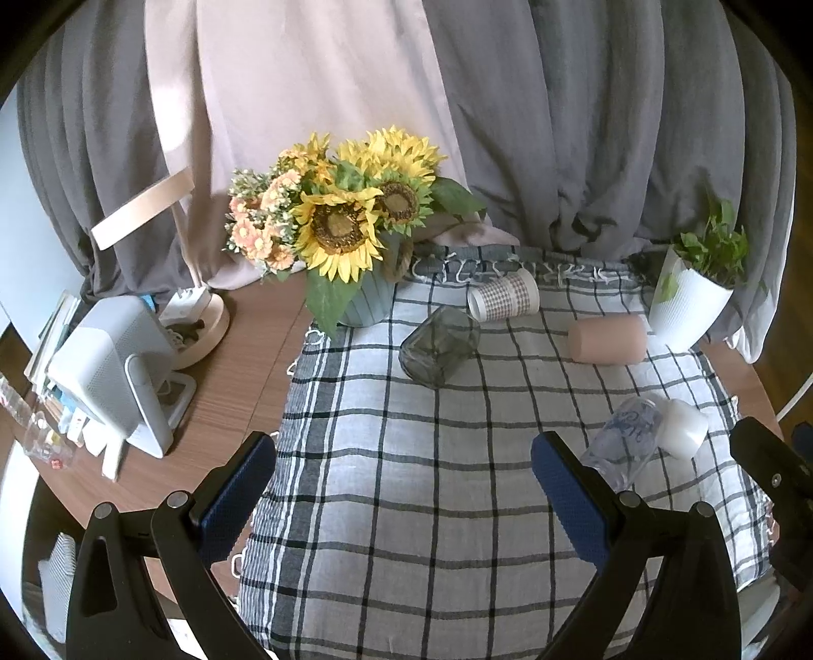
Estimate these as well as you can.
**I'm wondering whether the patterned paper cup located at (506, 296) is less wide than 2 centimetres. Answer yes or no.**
no

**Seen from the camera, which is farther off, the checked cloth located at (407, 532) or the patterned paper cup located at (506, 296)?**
the patterned paper cup

